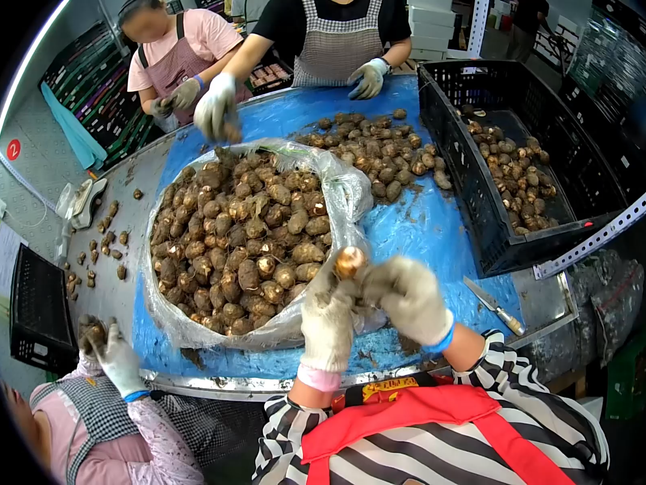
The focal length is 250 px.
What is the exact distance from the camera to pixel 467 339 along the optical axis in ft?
0.869

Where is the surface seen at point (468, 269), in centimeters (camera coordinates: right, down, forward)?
(34.6, 6.4, 51.5)

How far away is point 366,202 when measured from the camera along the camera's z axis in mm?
498

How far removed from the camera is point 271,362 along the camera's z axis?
508 millimetres

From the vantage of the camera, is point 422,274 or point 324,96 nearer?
point 422,274

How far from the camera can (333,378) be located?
291mm

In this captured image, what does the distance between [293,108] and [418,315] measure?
89.8 centimetres

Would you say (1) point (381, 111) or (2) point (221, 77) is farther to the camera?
(1) point (381, 111)

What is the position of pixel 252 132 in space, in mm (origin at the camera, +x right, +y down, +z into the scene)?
(-277, -413, 851)

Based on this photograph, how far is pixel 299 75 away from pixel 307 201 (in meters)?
0.699

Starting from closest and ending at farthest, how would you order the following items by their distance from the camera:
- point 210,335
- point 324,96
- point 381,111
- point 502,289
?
point 210,335
point 502,289
point 381,111
point 324,96

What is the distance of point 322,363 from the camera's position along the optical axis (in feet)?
0.908

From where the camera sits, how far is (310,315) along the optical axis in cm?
29.6

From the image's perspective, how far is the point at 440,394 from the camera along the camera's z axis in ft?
0.755

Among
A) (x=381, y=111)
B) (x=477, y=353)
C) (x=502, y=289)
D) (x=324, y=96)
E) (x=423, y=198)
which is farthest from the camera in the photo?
(x=324, y=96)

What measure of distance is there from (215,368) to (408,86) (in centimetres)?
119.0

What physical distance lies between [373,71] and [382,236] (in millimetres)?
481

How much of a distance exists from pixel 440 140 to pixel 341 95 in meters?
0.471

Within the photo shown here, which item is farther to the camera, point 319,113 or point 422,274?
point 319,113

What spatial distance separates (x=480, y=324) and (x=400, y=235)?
290 mm

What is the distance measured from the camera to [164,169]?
0.918 m

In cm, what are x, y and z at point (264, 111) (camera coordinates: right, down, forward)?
(-25.4, -53.7, 90.0)

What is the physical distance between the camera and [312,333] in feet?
0.951
